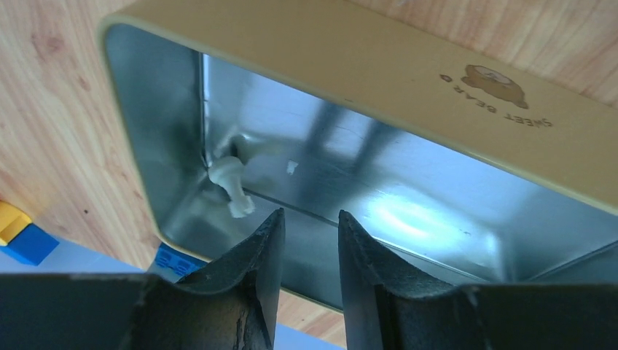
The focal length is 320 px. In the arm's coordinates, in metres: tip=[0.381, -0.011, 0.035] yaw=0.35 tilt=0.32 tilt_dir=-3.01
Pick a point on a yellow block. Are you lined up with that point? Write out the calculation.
Yellow block: pixel (16, 220)
Where the gripper would land: (323, 186)
Offset right in the image ≈ -0.327 m
Offset up in the image ≈ -0.156 m
Image right, in the arm's axes = (cos(yaw), sin(yaw)) = (cos(0.35), sin(0.35)) = (0.939, 0.343)
Image up, in the arm's axes = (-sin(yaw), cos(yaw)) = (-0.343, 0.939)
Move = offset right * image right + offset up * image up = -0.327 * (0.939, 0.343) + (-0.156) * (-0.343, 0.939) = (-0.254, -0.259) m
Goal = tip + move = (0.381, -0.011) + (-0.254, -0.259) = (0.127, -0.270) m
Distance to move = sqrt((-0.254)^2 + (-0.259)^2) = 0.363 m
Lined up (within 0.02 m)? 0.363 >= 0.02, so no
